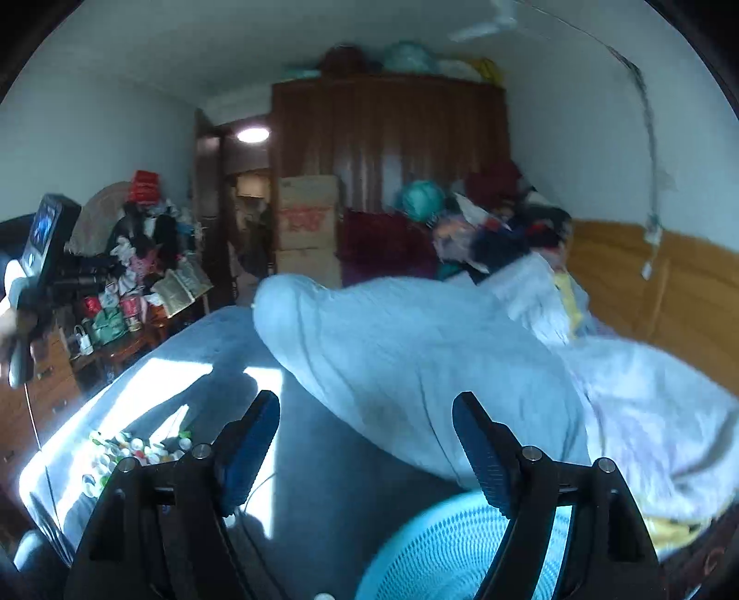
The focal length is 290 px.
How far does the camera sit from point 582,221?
1096 mm

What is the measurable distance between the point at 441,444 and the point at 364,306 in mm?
736

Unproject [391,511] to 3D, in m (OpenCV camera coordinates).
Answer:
(0.051, 0.344, 0.424)

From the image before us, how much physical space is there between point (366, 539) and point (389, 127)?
2343 millimetres

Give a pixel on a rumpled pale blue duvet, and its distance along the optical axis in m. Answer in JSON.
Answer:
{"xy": [415, 360], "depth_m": 0.774}

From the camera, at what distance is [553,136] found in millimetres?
1206

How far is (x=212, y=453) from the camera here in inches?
2.87

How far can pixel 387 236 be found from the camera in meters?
1.665

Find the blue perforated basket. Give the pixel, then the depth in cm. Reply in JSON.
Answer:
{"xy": [453, 554], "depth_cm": 30.4}

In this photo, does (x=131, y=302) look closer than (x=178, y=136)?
Yes

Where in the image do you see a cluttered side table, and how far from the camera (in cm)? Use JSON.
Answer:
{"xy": [134, 295], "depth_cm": 136.9}

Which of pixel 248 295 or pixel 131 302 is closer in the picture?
pixel 131 302

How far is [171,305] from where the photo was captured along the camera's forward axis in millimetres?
1567

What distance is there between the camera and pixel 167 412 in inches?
24.54

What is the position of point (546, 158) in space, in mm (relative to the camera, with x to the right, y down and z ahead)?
(1187, -1046, 1333)

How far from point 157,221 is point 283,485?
200.8 centimetres

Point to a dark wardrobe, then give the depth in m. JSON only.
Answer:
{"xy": [388, 138], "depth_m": 1.842}

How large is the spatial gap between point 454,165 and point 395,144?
1.575 ft

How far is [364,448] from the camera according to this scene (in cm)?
58.4

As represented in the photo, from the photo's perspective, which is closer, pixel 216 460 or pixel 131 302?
pixel 216 460

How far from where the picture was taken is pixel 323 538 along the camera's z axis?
1.202 feet
